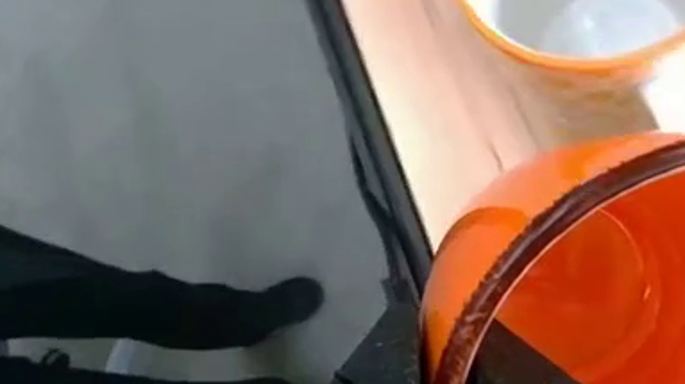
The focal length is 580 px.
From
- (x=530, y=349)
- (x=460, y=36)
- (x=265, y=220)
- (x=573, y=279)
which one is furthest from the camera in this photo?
(x=265, y=220)

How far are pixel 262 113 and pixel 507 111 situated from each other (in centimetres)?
110.1

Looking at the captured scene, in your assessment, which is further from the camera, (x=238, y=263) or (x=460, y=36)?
(x=238, y=263)

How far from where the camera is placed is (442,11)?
0.336 metres

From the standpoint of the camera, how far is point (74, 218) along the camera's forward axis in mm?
1585

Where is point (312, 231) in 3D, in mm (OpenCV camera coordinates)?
(-62, 85, 1244)

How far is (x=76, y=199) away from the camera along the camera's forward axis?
1.598 meters

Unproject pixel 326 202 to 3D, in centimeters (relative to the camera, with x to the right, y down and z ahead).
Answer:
(-3.2, 2.4, 124.4)

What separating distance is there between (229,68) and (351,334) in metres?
0.706

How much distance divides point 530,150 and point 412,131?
67mm

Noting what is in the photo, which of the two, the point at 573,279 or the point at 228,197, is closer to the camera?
the point at 573,279

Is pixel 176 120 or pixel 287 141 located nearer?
pixel 287 141

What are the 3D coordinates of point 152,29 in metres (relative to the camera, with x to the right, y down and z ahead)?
(-0.492, -0.423, 1.580)

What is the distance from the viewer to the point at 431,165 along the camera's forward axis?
32.2 centimetres

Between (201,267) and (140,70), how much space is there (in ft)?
1.872

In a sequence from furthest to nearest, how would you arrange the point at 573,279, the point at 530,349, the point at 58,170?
the point at 58,170
the point at 573,279
the point at 530,349

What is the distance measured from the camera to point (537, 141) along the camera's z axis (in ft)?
0.979

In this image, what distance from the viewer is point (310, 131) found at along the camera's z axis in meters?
1.298

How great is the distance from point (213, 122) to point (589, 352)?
1.354 m

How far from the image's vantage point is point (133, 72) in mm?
1586

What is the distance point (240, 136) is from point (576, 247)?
1282mm

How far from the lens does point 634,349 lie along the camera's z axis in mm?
136

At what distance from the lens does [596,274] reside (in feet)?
0.459
